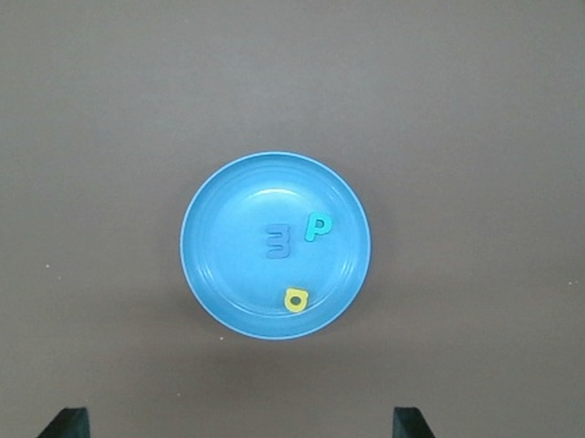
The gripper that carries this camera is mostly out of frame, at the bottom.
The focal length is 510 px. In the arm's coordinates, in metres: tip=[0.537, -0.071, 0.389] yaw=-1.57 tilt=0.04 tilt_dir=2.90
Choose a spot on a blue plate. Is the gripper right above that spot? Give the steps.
Blue plate: at (275, 240)
Spot straight below the gripper: (269, 239)
Gap right in the image ≈ 0.007 m
Gap up in the image ≈ -0.001 m
Image right, in the arm's axes = (cos(yaw), sin(yaw)) = (cos(-1.57), sin(-1.57)) = (0.001, -1.000)
Image up, in the arm's axes = (-sin(yaw), cos(yaw)) = (1.000, 0.001)
Move = gap right × image right + gap up × image up = 0.007 × (0.001, -1.000) + (-0.001) × (1.000, 0.001) = (-0.001, -0.007) m
Target = tip + move = (0.537, -0.071) + (-0.001, -0.007) = (0.536, -0.078) m
Distance to move = √((-0.001)² + (-0.007)²) = 0.007 m
Lined up (within 0.02 m)? 0.007 < 0.02, so yes
